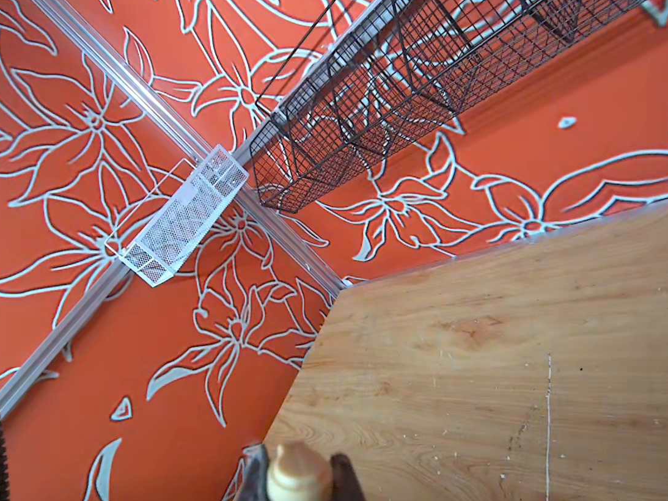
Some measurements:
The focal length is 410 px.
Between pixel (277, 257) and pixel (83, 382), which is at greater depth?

pixel (277, 257)

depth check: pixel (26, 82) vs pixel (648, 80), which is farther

pixel (26, 82)

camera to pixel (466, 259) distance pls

74.6 centimeters

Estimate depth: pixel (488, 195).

67.7 centimeters

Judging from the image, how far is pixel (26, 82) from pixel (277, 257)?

61.0 centimeters

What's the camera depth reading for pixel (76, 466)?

66.6 centimeters

